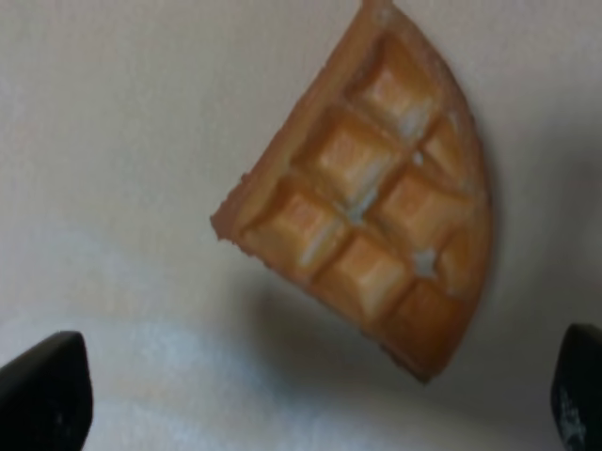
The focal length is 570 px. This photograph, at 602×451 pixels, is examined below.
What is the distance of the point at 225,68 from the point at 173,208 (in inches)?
2.00

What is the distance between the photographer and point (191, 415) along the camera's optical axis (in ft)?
0.71

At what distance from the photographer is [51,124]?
193 millimetres

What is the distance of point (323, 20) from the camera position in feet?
0.60

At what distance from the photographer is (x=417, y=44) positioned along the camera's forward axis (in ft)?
0.48

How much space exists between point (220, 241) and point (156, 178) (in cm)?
3.1

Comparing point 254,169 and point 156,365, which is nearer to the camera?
point 254,169

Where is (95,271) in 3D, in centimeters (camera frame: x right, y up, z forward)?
(-7.3, -1.7, 20.4)

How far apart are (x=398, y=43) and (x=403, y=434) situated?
145mm

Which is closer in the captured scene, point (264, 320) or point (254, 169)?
point (254, 169)

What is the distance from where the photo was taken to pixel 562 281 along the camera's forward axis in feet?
0.67

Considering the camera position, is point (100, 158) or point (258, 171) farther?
point (100, 158)

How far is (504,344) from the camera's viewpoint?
20.9cm

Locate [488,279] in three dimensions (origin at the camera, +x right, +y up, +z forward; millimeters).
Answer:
(67, -20, 204)

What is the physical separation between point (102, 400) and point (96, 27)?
5.23 inches

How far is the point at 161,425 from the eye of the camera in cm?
21.7

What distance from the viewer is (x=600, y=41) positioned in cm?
18.3

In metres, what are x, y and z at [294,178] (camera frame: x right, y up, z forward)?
(-0.001, 0.012, 0.156)

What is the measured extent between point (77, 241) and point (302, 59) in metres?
0.10

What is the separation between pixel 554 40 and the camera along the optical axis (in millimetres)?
183

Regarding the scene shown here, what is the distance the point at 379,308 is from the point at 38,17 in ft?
0.47
